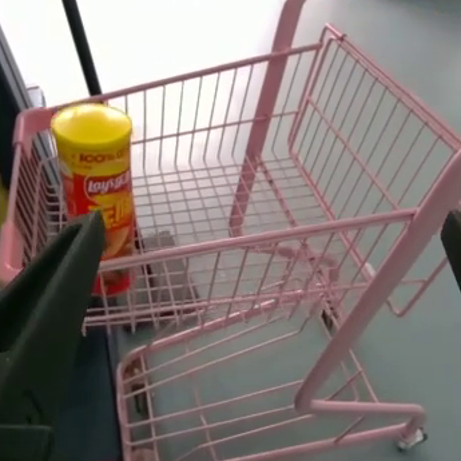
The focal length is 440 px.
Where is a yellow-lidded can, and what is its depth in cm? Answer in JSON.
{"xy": [92, 127], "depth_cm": 38.4}
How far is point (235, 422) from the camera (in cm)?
98.4
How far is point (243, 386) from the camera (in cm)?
105.8
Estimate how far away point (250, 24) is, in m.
2.642
